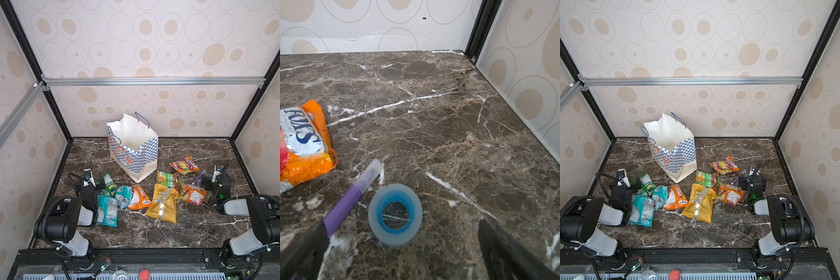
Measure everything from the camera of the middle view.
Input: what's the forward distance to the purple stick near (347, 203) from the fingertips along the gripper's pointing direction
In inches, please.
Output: I'd say 1.8 in.
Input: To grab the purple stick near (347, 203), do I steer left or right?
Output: Left!
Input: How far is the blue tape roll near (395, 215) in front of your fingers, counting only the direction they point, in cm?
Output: I'd say 4.6 cm.
